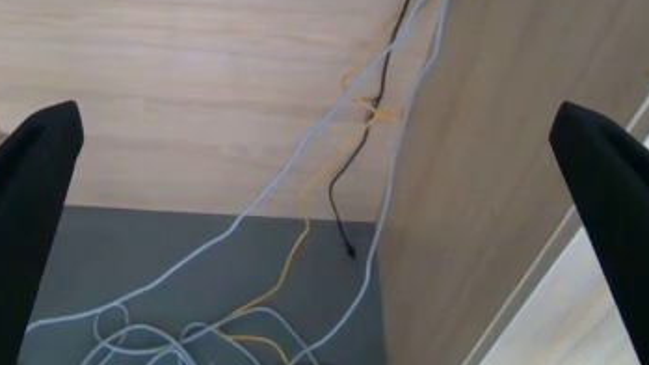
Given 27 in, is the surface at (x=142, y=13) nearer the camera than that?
no
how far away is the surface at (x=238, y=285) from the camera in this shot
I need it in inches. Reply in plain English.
That's 47 in.
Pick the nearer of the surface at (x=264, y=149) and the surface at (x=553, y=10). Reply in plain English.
It's the surface at (x=553, y=10).
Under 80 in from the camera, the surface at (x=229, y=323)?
yes
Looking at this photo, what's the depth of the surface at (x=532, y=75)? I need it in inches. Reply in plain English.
Somewhere near 26 in.
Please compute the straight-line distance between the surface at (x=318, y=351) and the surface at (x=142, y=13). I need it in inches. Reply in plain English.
Best guess: 26 in.
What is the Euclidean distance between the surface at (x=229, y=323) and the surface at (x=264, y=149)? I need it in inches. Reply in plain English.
It comes to 13 in.
